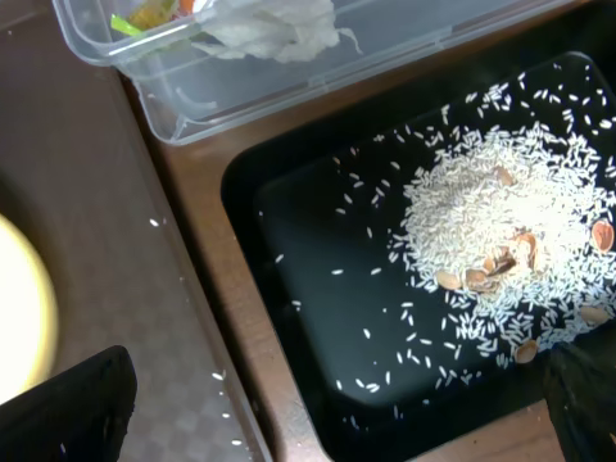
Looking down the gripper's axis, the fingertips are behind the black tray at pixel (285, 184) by 19.0 centimetres.
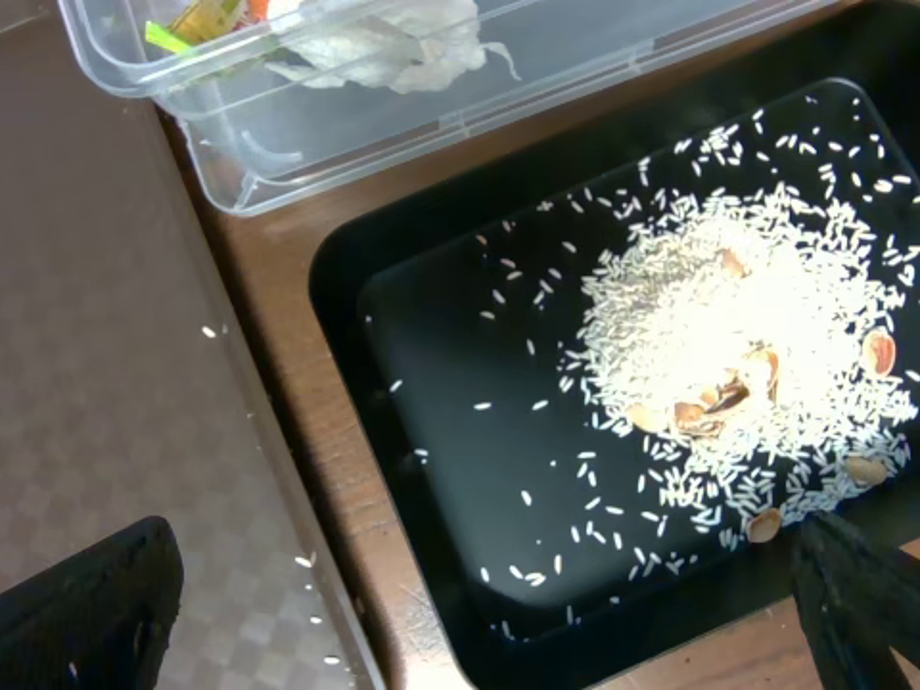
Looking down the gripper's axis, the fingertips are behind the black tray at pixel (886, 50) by 21.6 centimetres.
